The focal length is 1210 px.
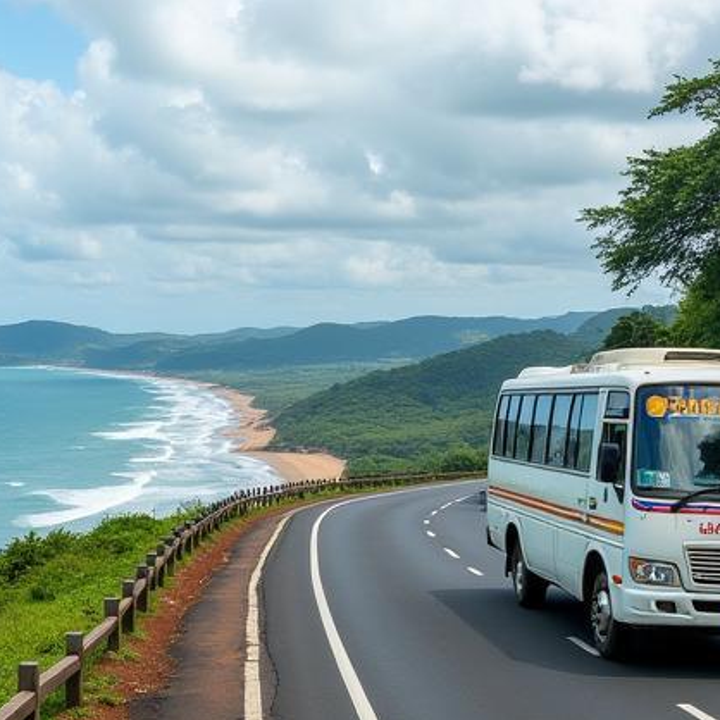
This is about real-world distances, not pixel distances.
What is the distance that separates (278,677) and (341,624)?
4082mm

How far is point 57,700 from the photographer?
1151 centimetres

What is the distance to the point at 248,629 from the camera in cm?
1726

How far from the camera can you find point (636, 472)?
1364 cm

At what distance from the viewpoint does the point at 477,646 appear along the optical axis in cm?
1541

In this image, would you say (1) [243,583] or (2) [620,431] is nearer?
(2) [620,431]

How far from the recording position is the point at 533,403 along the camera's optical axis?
60.0ft

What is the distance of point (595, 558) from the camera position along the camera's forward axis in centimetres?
1476

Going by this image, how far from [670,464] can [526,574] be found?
18.8ft

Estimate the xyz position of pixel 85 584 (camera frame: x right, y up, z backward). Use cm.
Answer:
(-537, -441, -2318)

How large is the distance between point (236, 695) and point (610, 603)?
4.43 metres

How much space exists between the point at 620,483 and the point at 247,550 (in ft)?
58.2

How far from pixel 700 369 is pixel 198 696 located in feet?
22.9

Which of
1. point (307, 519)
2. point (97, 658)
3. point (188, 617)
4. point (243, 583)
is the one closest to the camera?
point (97, 658)

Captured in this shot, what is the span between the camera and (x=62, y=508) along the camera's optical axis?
77826mm

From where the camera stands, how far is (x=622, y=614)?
44.2 feet

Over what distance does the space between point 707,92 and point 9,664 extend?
22879 mm

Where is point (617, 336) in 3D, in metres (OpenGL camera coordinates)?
(12.14, 1.01, -58.29)

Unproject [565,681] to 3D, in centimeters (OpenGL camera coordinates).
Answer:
(220, -347, -1302)

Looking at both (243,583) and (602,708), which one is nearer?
(602,708)

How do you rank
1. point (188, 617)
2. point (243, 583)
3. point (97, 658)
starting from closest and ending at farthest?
point (97, 658)
point (188, 617)
point (243, 583)

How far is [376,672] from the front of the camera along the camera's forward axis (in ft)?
45.3

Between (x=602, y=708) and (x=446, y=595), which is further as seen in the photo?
(x=446, y=595)
